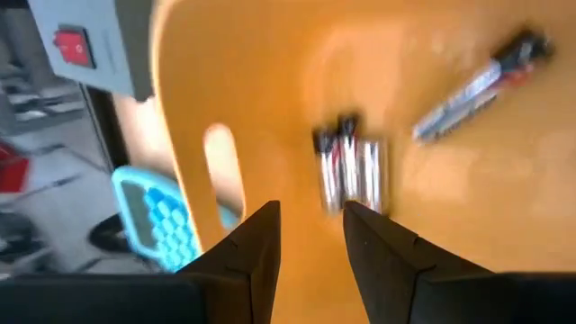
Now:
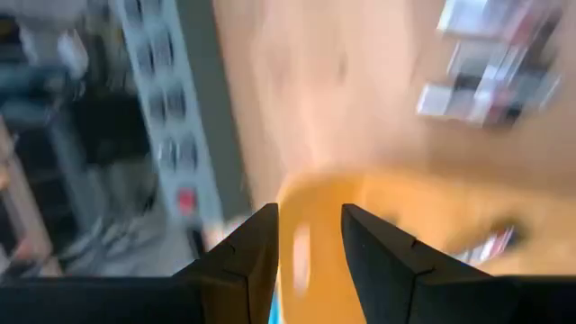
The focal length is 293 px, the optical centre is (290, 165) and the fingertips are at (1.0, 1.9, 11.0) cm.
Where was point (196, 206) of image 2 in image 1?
[95, 68]
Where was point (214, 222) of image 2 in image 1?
[126, 97]
